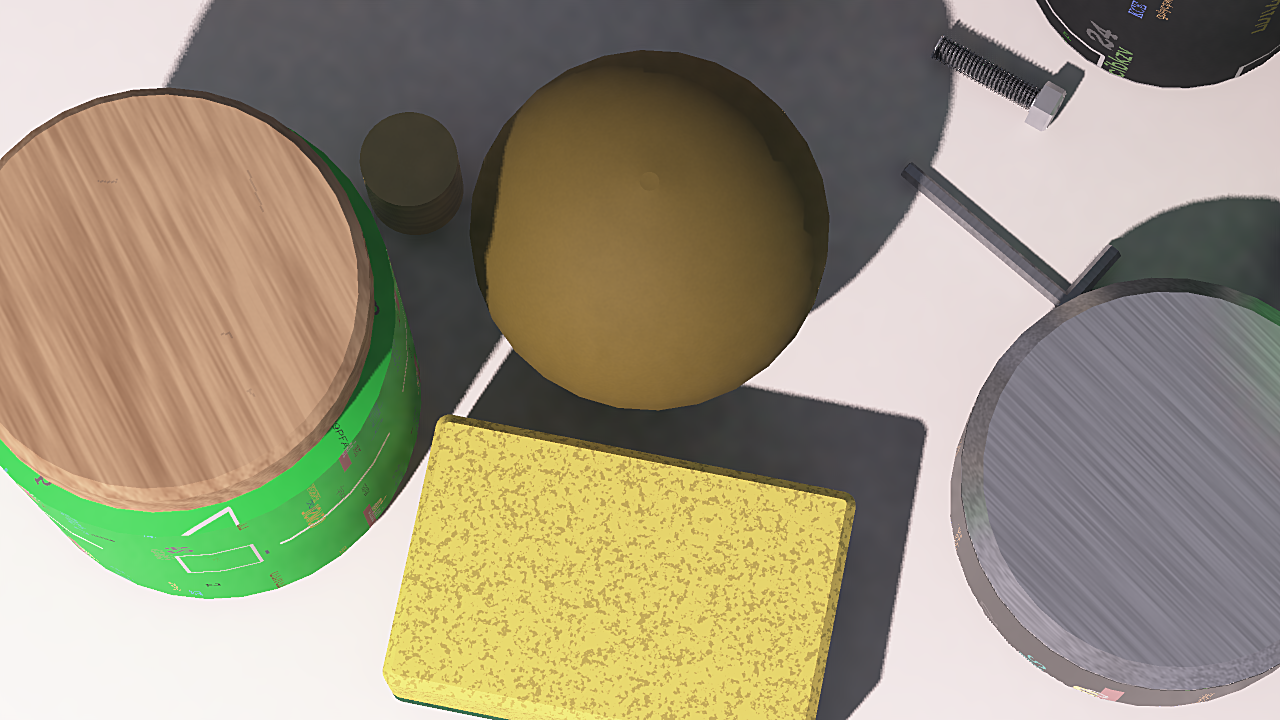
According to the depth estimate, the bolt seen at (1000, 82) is 73.7 centimetres from the camera.
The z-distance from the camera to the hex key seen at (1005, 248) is 73.1 centimetres.
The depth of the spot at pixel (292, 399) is 62.5 centimetres.
